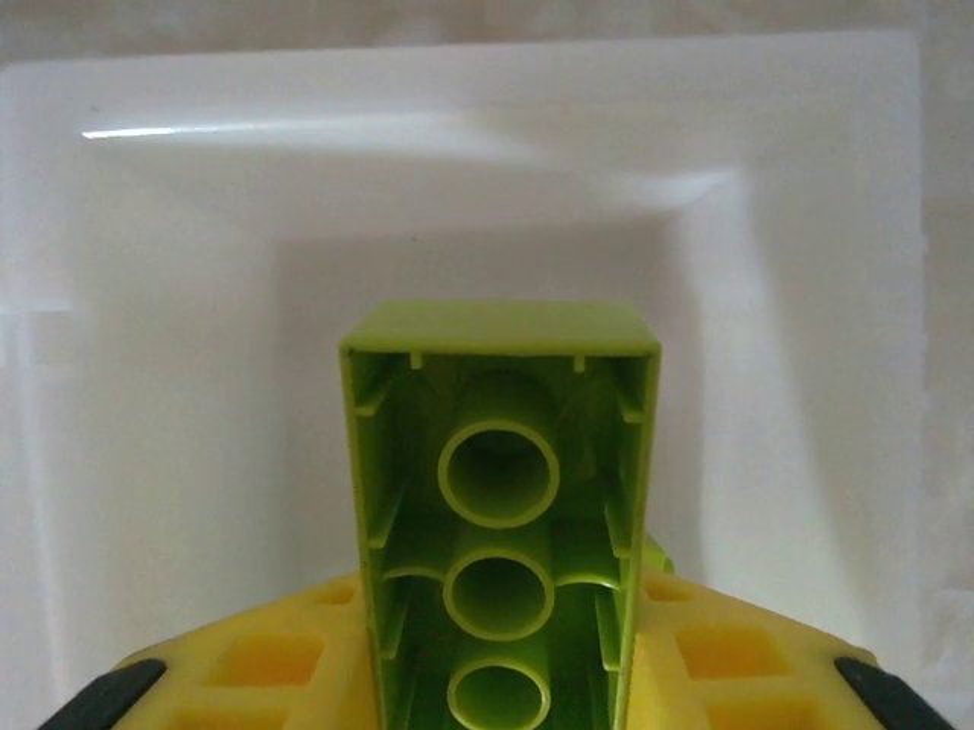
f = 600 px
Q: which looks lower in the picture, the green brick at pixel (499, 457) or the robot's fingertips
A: the robot's fingertips
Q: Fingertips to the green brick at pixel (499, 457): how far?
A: 26 mm
